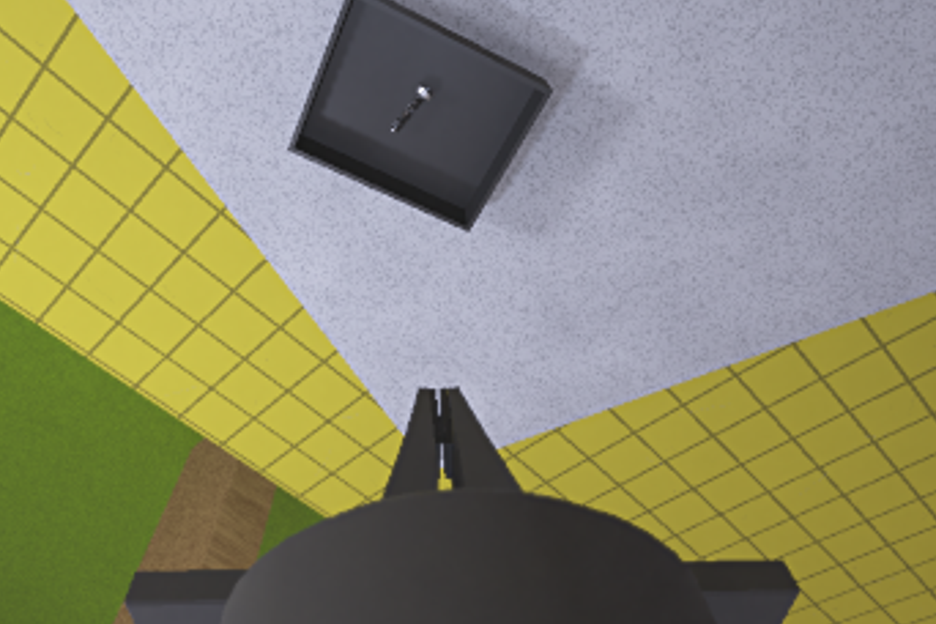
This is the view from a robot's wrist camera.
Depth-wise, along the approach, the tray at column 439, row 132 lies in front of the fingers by 276 mm.
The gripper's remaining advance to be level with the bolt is 269 mm.
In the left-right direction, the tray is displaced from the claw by 20 mm right.
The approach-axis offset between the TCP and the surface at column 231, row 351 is 287 mm.
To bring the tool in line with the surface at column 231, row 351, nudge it left.
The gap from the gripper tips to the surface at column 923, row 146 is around 414 mm.
